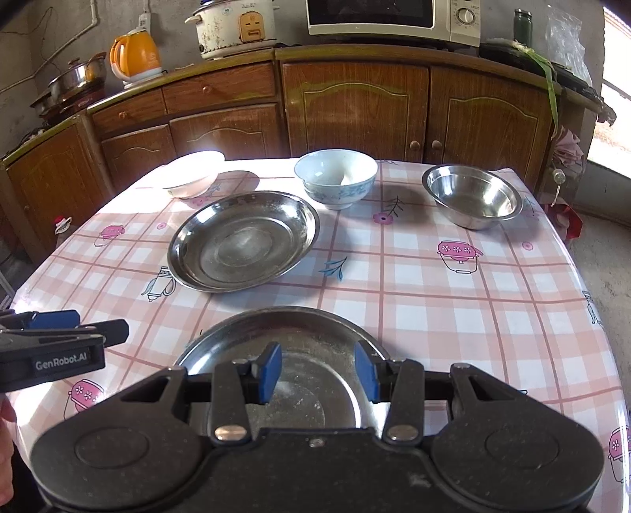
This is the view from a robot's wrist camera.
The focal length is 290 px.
How far back from the surface at (137,339) is the surface at (289,113) along the optical axis in cm?
=> 39.3 cm
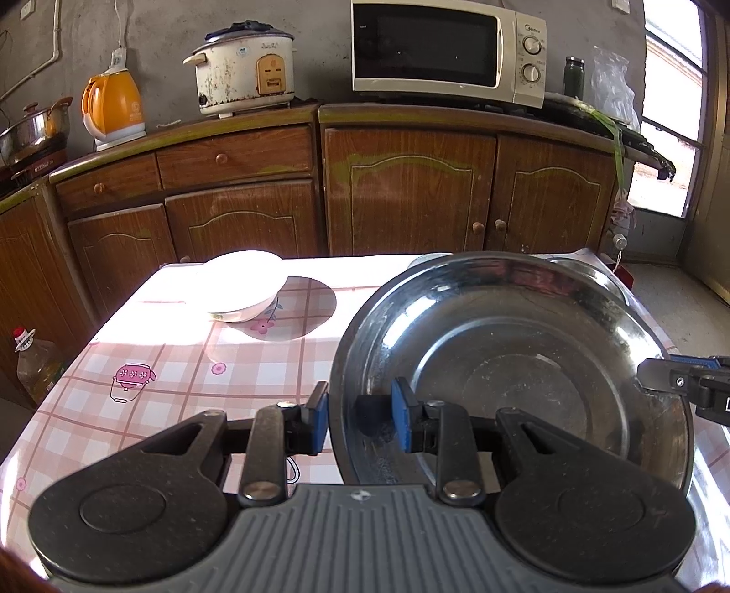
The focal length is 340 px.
How far back from the surface at (267,432) is the surface at (370,159) along the optical axis in cm?
=> 57.1 cm
